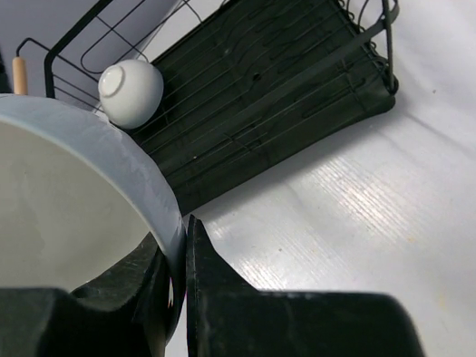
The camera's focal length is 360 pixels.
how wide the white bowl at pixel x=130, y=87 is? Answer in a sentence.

In reality, the white bowl at pixel x=130, y=87 is 4.3 inches wide.

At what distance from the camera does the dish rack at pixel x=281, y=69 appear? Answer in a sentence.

The depth of the dish rack at pixel x=281, y=69 is 20.5 inches.

